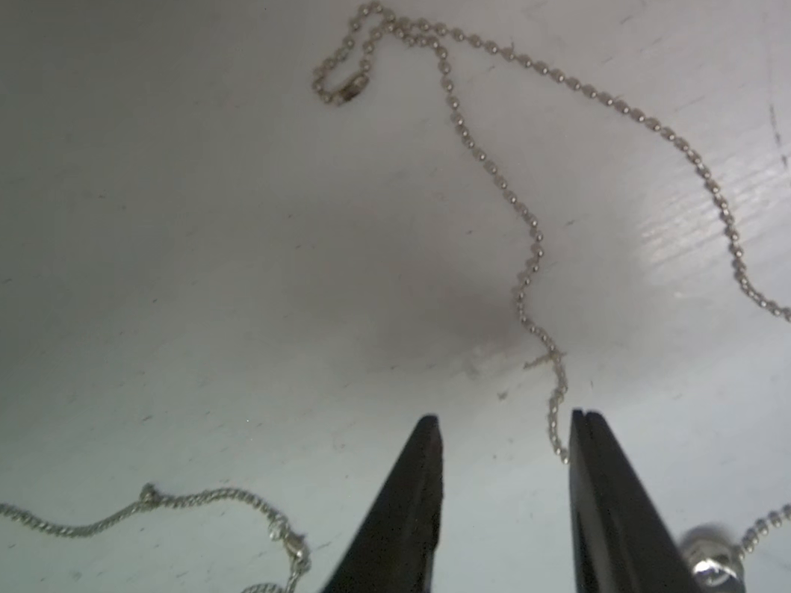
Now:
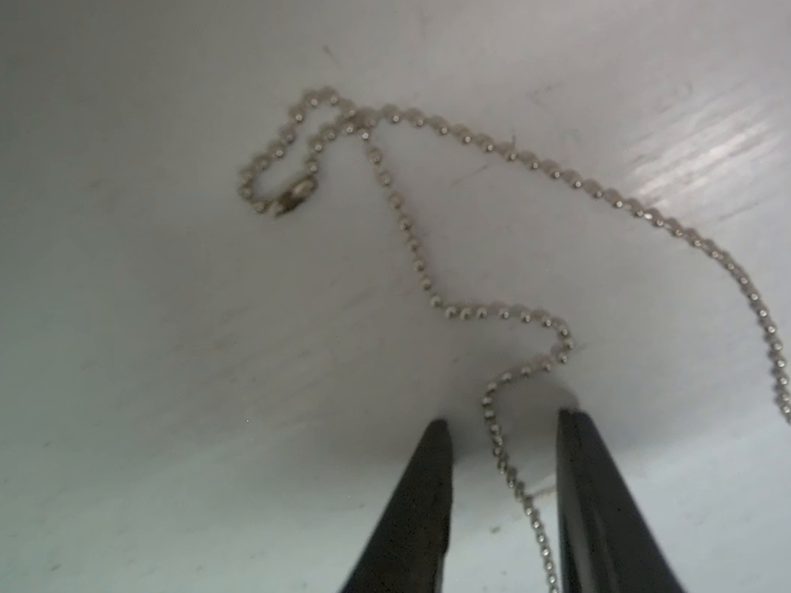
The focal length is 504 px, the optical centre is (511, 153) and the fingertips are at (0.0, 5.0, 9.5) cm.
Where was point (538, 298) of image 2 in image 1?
[534, 178]
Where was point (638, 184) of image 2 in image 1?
[608, 79]
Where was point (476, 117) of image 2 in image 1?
[485, 28]
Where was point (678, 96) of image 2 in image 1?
[634, 10]
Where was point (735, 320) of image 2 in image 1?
[695, 200]
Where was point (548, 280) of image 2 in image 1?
[542, 162]
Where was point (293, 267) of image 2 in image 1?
[349, 147]
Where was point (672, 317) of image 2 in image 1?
[643, 196]
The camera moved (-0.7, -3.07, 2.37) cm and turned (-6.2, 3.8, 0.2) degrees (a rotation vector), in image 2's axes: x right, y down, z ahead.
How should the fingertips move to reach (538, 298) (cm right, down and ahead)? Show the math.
Match in image 1: (534, 178)
Lens distortion: small
Corrected for the turn = (534, 178) rotated by (6.2, -3.8, -0.2) degrees = (501, 123)
Parallax in y = 123 - 298 = -175 px
Pixels from centre = 123 - 153 = -30 px
Depth = (focal length * move down - pixels from centre * move ahead) / parallax = (504 * (-3.07) - (-30) * 2.37) / (-175) = (-1547.28 - (-71.1)) / (-175) = -1476.18 / (-175) = 8.4 cm
Right of the camera = (x - centre x) * depth / focal length = (538 - 511) * 8.4 / 504 = 0.5 cm
Down from the camera = (y - centre y) * depth / focal length = (298 - 153) * 8.4 / 504 = 2.4 cm
From the fingertips = (right, down, depth) - fingertips = (0.5, 2.4, 8.4) - (0.0, 5.0, 9.5) = (0.5, -2.6, -1.1) cm
Between the fingers? no
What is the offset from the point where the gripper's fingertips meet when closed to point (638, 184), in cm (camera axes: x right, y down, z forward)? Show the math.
Match in image 1: (608, 79)
Lens distortion: small
Corrected for the turn = (608, 79) rotated by (6.2, -3.8, -0.2) degrees = (575, 23)
Parallax in y = 23 - 184 = -161 px
Pixels from centre = 23 - 153 = -130 px
Depth = (focal length * move down - pixels from centre * move ahead) / parallax = (504 * (-3.07) - (-130) * 2.37) / (-161) = (-1547.28 - (-308.1)) / (-161) = -1239.18 / (-161) = 7.7 cm
Right of the camera = (x - centre x) * depth / focal length = (638 - 511) * 7.7 / 504 = 1.9 cm
Down from the camera = (y - centre y) * depth / focal length = (184 - 153) * 7.7 / 504 = 0.5 cm
From the fingertips = (right, down, depth) - fingertips = (1.9, 0.5, 7.7) - (0.0, 5.0, 9.5) = (1.9, -4.5, -1.8) cm
Between the fingers? no
